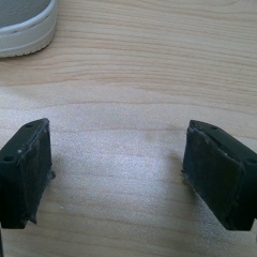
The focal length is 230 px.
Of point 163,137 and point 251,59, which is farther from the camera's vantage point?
point 251,59

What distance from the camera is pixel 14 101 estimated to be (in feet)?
0.386

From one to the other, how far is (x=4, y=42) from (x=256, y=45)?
153 millimetres

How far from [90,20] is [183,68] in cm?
7.0

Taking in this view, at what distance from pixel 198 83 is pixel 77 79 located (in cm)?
6.9

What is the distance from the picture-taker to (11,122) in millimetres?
112

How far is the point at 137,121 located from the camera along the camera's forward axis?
0.398 feet

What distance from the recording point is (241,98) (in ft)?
0.448

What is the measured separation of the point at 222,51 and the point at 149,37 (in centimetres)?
4.6

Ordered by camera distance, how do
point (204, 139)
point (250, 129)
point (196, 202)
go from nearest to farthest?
point (204, 139), point (196, 202), point (250, 129)

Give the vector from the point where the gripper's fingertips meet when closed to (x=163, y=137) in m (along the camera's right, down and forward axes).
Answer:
(0.022, -0.002, 0.006)

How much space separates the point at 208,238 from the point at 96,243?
0.149 feet

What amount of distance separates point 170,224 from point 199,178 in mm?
27

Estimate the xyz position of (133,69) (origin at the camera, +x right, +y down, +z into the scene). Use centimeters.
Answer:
(0.2, -3.5, 13.8)

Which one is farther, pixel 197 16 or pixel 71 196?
pixel 197 16

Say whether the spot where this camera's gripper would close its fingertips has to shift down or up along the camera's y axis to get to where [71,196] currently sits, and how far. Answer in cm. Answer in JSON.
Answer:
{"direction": "down", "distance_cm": 2.3}

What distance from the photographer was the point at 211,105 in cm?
13.2

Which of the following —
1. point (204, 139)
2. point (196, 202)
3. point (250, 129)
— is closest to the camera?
point (204, 139)

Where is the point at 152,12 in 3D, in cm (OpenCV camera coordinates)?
(1.6, -8.1, 16.5)

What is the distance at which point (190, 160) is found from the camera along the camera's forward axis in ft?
0.307

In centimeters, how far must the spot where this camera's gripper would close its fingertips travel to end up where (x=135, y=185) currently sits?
2.2

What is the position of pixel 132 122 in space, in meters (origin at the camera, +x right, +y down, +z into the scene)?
(0.002, -0.003, 0.120)

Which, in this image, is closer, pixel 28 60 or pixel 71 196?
pixel 71 196

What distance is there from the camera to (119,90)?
12.9 cm

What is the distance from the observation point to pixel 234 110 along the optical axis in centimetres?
13.2

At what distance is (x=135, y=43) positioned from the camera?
14.8cm

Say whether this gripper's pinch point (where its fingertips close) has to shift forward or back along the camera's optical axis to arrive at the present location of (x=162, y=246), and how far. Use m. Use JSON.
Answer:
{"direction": "back", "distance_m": 0.017}
